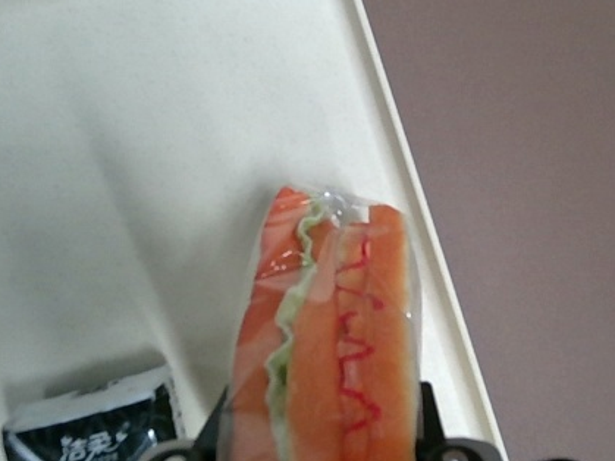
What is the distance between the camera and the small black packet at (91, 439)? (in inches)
roughly 7.9 in
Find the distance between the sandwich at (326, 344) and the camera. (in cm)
roughly 13.0 cm
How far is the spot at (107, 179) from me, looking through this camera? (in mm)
roughly 226 mm
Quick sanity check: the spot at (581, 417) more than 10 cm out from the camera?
yes
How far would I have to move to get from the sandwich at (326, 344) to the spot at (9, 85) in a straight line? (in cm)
roughly 16.7 cm
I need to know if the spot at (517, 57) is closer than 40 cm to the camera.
yes
